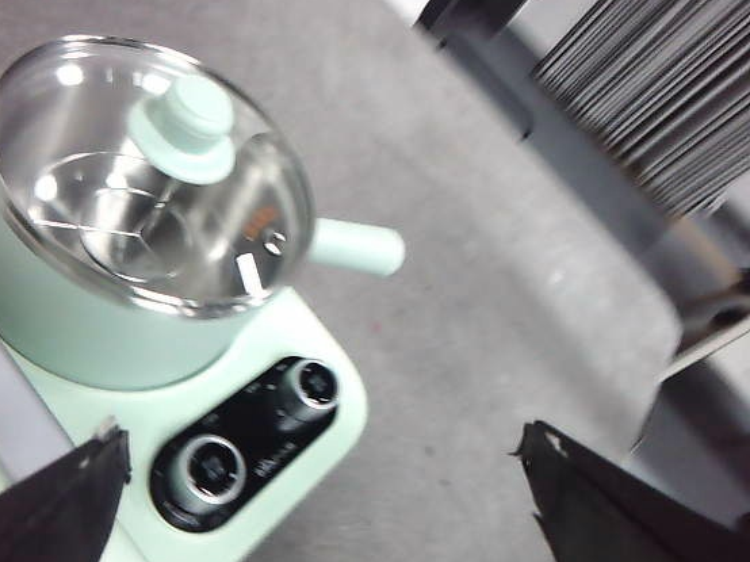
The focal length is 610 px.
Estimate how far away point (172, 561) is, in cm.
28.6
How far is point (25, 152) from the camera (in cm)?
27.0
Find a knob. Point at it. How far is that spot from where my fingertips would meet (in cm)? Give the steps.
Where the fingertips would meet: pixel (331, 443), depth ≈ 12.3 cm
Knob: pixel (206, 474), depth ≈ 29.6 cm
Ahead = object depth - fingertip depth = 29.6 - 12.3 = 17.3 cm
Right of the fingertips ≈ -5.9 cm
Down from the fingertips ≈ 5.6 cm
Total distance = √(ahead² + right² + down²) = √(17.3² + (-5.9)² + 5.6²) = 19.1 cm
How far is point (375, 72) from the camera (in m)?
0.745
